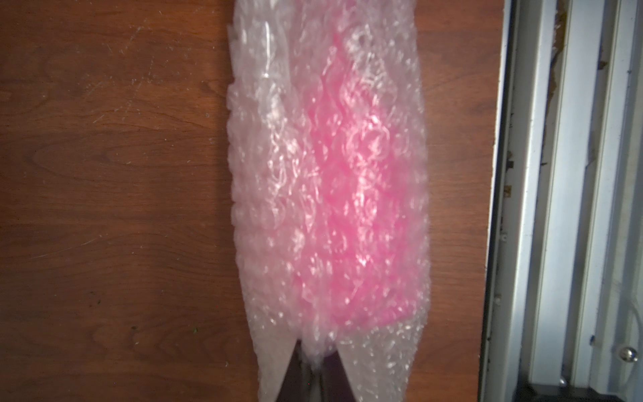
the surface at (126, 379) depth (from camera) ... 18 cm
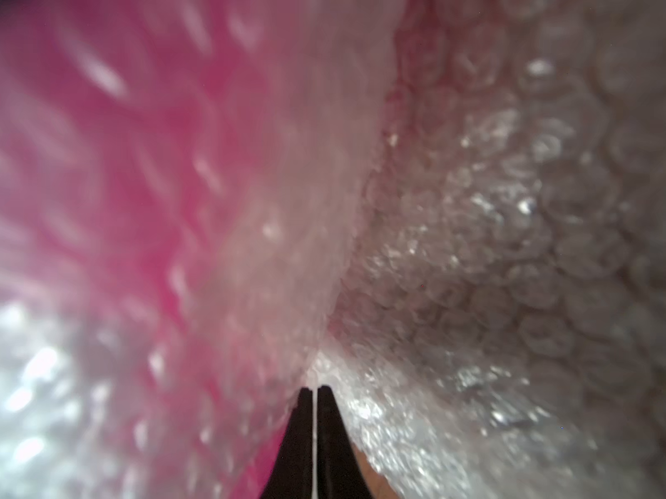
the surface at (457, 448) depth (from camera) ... 9 cm
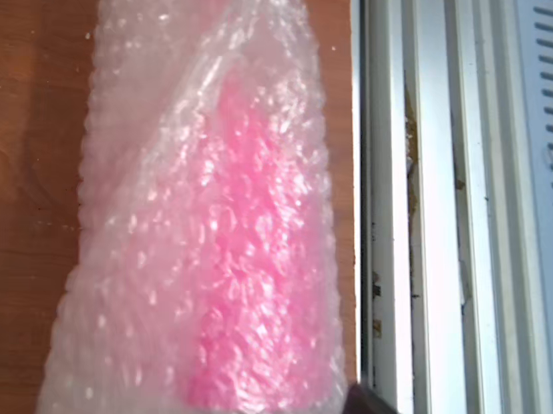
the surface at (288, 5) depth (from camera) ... 14 cm
